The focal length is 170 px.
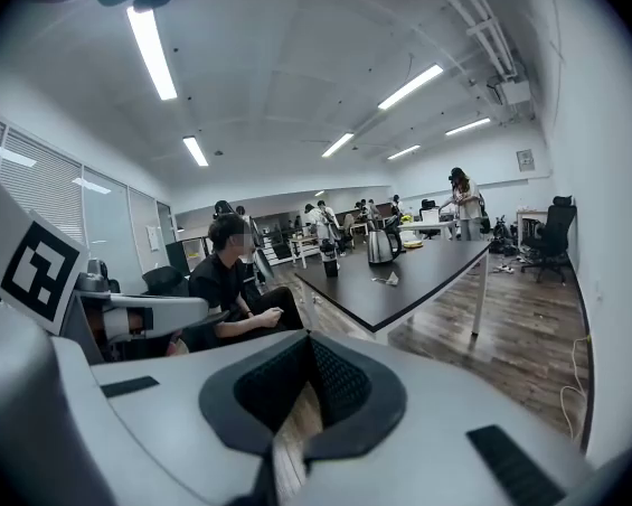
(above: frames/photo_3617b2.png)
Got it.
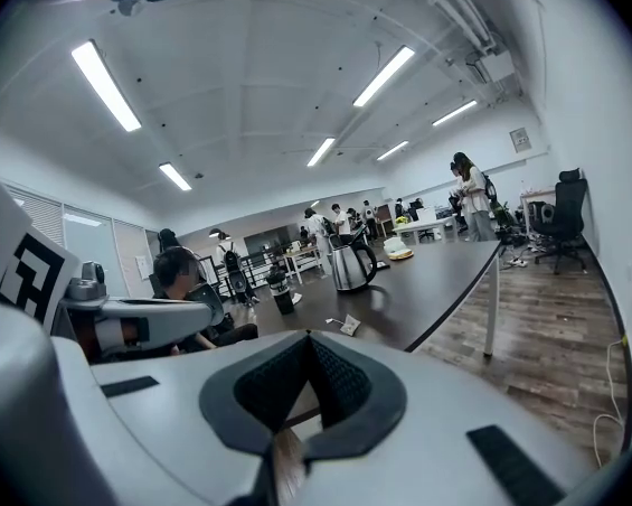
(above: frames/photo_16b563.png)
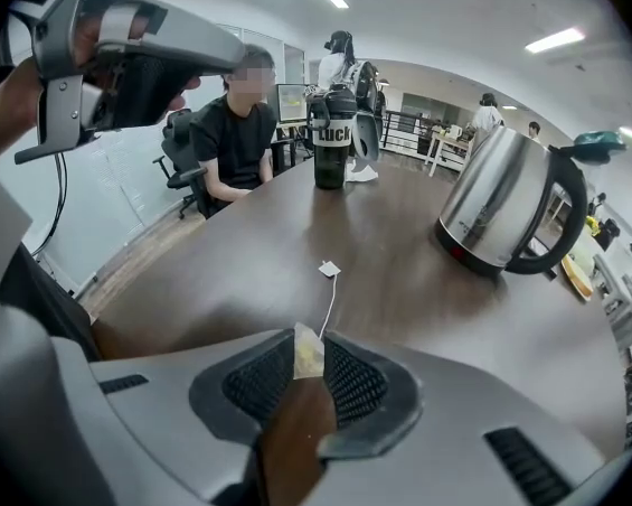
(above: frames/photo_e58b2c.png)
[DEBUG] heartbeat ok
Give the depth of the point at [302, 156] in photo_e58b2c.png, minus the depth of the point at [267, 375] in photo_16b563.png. 2.734 m.
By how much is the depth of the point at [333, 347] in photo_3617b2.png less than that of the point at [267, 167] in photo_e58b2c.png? 0.729 m.
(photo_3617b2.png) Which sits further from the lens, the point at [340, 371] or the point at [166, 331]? The point at [166, 331].
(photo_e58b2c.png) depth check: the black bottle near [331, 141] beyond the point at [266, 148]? No.
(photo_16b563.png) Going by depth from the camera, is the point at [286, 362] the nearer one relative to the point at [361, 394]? No.
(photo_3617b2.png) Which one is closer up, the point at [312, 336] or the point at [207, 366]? The point at [207, 366].
